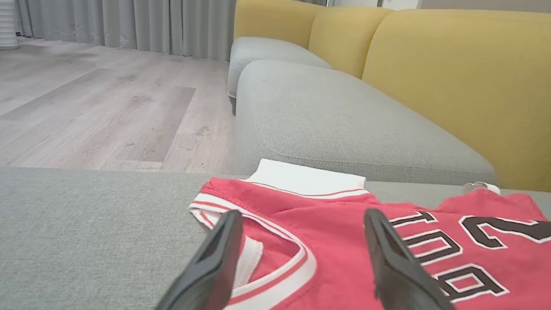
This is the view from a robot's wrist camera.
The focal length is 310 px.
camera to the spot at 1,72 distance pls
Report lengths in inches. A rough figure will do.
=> 78 inches
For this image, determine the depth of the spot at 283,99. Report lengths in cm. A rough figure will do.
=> 83 centimeters
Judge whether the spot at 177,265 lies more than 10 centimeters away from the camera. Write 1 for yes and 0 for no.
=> 1
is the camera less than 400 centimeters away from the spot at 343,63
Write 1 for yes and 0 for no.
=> 1
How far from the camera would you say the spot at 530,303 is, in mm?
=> 182 millimeters
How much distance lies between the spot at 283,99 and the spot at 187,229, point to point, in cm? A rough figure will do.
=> 61 centimeters
